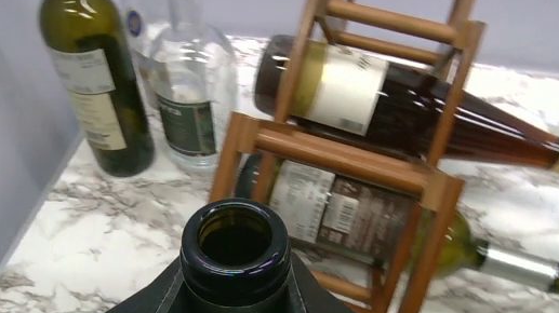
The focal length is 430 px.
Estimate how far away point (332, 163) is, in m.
0.233
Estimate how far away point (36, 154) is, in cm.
52.7
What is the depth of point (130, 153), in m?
0.489
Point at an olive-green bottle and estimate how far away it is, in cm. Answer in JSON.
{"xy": [78, 15], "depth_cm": 36.0}
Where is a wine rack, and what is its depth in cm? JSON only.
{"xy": [330, 10], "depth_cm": 32.2}
